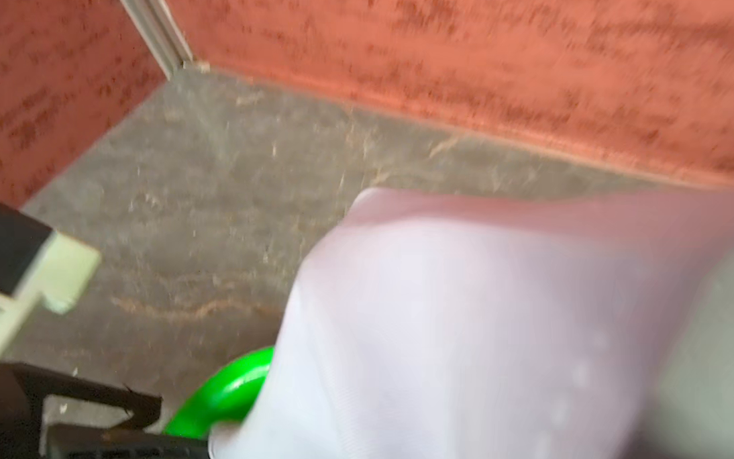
Give the depth of the point at [502, 37] relative to the camera. [millimeters] Answer in a sentence.

The picture puts the point at [502, 37] at a depth of 412 mm.

How much distance separates the camera from the point at [507, 89]? [millimeters] Answer in a sentence.

From the lens, the point at [507, 89] is about 450 mm away.

What's the length of the vector from the point at [211, 207] to the point at [567, 100]? [millimeters] Answer in a sentence.

The distance of the point at [211, 207] from the point at [567, 100] is about 379 mm.

What's the 3D distance the point at [306, 216] to the point at [87, 35]? [millimeters] Answer in a sentence.

As the crow flies, the point at [306, 216] to the point at [87, 35] is 409 mm.

please estimate depth for the point at [384, 19]
[millimeters] Answer in a sentence.

The z-distance from the camera to the point at [384, 19] is 472 mm.

